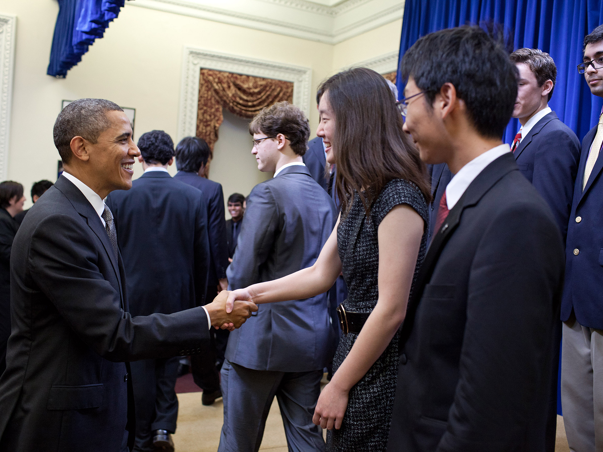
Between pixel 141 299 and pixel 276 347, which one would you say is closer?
pixel 276 347

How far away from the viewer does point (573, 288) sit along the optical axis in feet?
7.07

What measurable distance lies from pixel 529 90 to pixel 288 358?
151 centimetres

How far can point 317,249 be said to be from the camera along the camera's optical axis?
7.10ft

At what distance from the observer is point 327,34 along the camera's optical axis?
23.5 ft

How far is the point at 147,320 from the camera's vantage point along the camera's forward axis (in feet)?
4.94

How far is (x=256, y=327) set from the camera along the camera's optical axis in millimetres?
2043

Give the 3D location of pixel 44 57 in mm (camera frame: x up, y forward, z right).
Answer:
(1807, 5679, -2756)

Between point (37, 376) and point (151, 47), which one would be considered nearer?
point (37, 376)

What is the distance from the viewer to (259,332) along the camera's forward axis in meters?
2.04

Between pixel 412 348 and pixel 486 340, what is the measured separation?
0.20 m

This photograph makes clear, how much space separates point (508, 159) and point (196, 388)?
12.3 ft

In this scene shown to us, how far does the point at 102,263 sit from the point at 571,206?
1872 millimetres

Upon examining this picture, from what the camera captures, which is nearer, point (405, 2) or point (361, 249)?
point (361, 249)

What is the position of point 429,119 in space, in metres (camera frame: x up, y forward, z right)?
(0.20, 1.00, 0.24)

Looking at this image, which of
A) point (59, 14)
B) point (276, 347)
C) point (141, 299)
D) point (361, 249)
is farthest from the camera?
point (59, 14)

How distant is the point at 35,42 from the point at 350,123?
5.42 metres

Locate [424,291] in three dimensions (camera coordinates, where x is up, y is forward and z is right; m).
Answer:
(-0.12, 0.99, 0.23)

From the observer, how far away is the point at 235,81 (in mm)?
6586

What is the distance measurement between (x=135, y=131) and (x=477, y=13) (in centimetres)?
383

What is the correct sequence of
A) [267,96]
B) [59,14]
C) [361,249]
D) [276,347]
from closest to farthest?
[361,249]
[276,347]
[59,14]
[267,96]

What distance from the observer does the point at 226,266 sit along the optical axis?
156 inches

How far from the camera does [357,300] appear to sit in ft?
4.54
